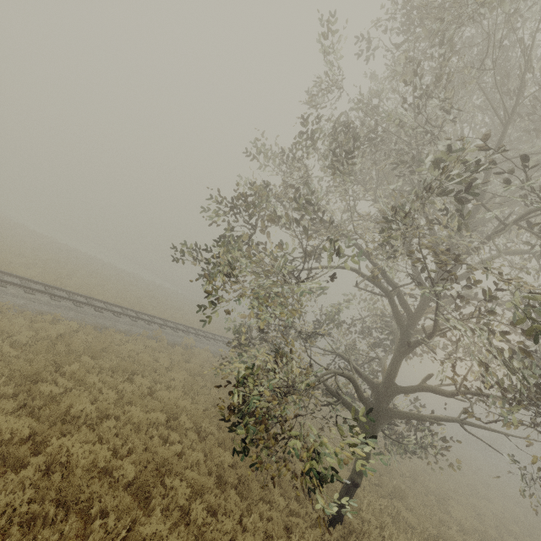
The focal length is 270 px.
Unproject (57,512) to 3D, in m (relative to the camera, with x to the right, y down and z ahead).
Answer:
(-3.85, 4.36, 4.88)

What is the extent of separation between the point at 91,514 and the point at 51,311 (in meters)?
10.4

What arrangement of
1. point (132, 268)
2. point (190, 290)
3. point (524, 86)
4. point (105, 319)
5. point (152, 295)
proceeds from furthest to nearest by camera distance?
point (190, 290) → point (132, 268) → point (152, 295) → point (105, 319) → point (524, 86)

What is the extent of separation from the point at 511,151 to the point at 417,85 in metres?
6.01

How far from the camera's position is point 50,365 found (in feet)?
27.7

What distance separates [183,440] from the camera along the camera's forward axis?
855 centimetres

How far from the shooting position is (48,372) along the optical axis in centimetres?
823

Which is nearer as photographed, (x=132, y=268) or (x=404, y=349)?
(x=404, y=349)

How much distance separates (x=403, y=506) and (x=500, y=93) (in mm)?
14676

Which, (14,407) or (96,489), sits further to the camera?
(14,407)

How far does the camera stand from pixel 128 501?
5359 millimetres

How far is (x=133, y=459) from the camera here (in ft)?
22.4

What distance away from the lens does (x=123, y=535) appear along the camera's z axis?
190 inches

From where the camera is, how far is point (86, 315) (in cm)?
1420

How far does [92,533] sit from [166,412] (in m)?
5.01

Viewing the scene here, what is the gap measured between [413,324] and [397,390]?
7.46 ft

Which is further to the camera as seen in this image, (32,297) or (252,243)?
(32,297)

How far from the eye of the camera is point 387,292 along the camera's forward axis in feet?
29.6

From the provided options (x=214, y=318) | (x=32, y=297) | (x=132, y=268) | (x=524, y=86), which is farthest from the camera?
(x=132, y=268)

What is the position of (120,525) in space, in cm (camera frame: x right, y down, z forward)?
(-270, 459, 487)

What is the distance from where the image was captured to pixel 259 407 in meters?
5.81

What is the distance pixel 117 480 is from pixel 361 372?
7795 millimetres

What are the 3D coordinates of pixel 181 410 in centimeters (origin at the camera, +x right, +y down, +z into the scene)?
(-335, 526, 1016)
